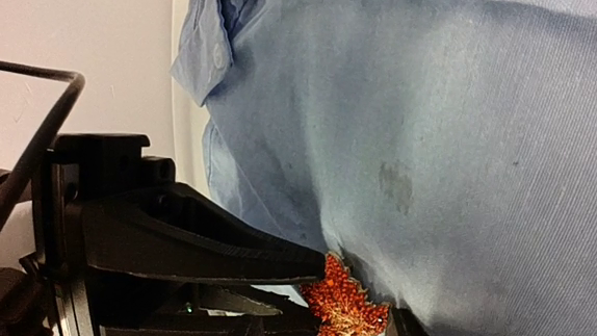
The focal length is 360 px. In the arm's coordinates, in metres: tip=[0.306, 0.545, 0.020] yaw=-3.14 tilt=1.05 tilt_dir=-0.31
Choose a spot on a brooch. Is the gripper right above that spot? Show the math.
Brooch: at (343, 311)
Spot straight below the gripper: (352, 319)
Gap right in the image ≈ -0.004 m
Gap up in the image ≈ 0.001 m
Image right, in the arm's axes = (cos(yaw), sin(yaw)) = (cos(-3.14), sin(-3.14)) = (-1.000, -0.002)
Image up, in the arm's axes = (-sin(yaw), cos(yaw)) = (0.002, -1.000)
Move = gap right × image right + gap up × image up = -0.004 × (-1.000, -0.002) + 0.001 × (0.002, -1.000) = (0.004, -0.001) m
New position = tip + move = (0.306, 0.545) + (0.004, -0.001) = (0.310, 0.544) m
Length of the move = √(0.004² + (-0.001)²) = 0.004 m
Lined up (within 0.02 m)? 0.004 < 0.02, so yes
